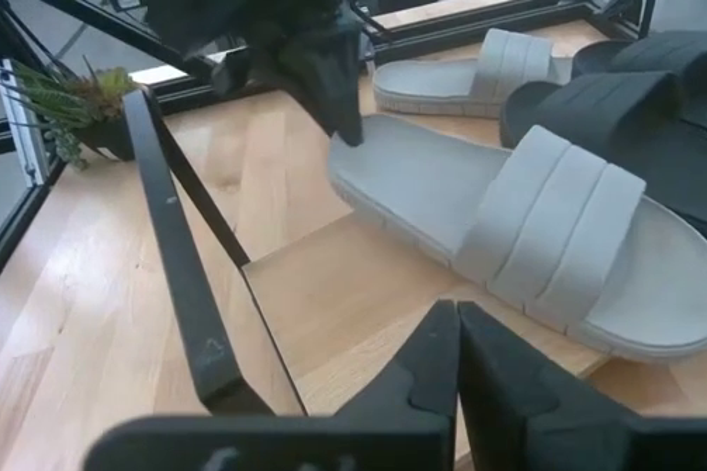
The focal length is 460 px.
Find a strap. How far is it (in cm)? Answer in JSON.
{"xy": [516, 54], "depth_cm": 46.9}
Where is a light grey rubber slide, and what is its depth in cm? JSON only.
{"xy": [532, 217], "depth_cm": 23.2}
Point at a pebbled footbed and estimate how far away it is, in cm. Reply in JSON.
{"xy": [412, 180], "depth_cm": 30.1}
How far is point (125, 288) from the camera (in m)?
0.39
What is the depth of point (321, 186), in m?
0.45
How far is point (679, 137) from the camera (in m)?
0.30
